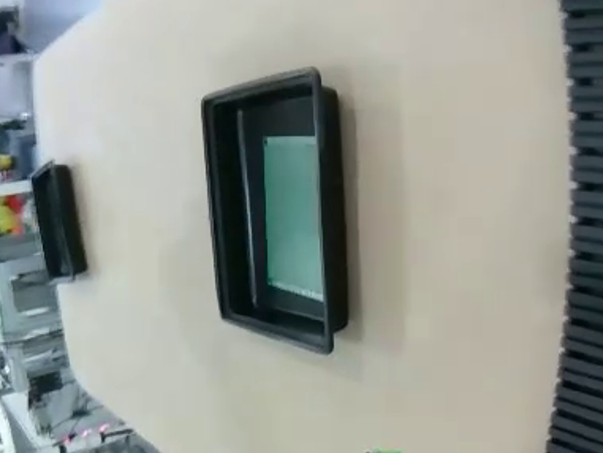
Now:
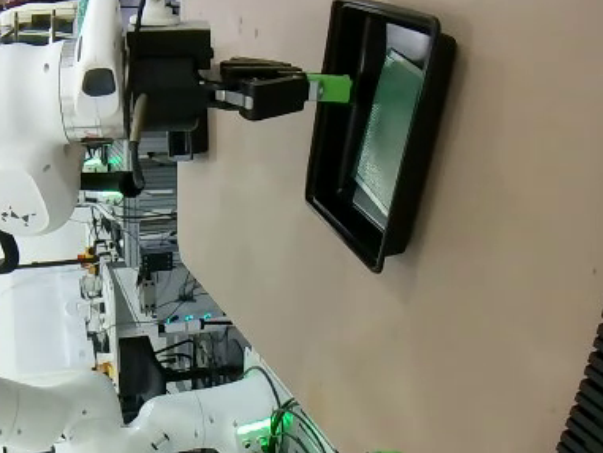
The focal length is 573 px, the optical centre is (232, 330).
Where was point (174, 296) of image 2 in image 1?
[69, 413]
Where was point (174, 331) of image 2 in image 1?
[76, 449]
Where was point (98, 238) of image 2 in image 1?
out of view
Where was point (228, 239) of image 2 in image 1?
[125, 357]
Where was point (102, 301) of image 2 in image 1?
out of view
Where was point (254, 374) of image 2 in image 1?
out of view
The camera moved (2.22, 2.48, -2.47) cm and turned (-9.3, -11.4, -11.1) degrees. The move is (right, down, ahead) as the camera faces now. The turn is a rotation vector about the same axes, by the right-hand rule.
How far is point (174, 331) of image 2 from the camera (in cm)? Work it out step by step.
Same point in image 1: (76, 449)
Lens distortion: too large to triangulate
Depth by eye ~ 310.7 cm
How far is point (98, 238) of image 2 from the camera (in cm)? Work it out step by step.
Same point in image 1: out of view, so can't triangulate
Depth by eye ~ 289.0 cm
